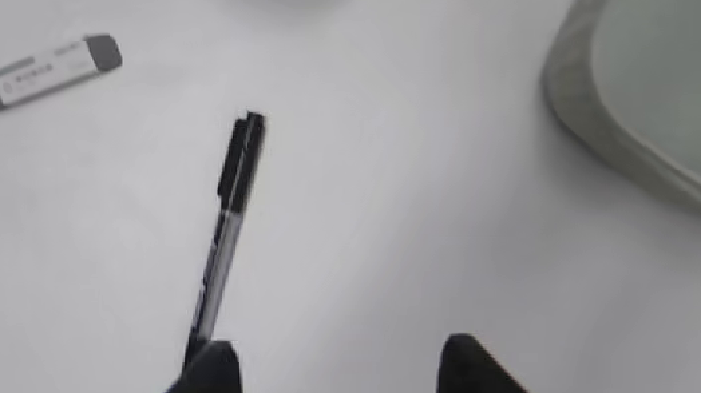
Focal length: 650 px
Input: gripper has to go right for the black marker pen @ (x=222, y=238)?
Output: no
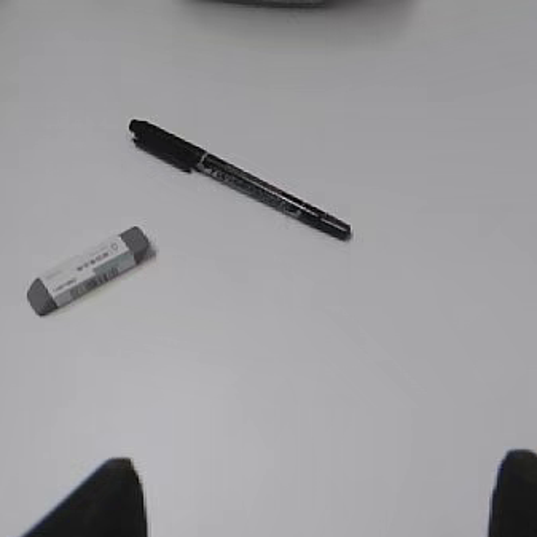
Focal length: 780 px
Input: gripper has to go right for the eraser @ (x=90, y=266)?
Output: no
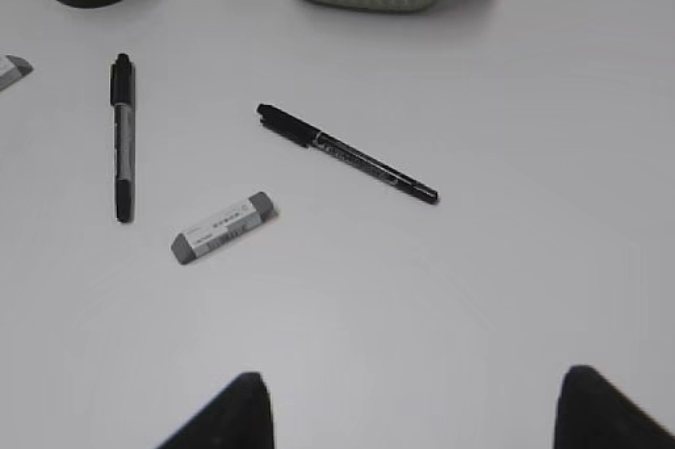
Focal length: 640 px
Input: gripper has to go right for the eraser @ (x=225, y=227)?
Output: no
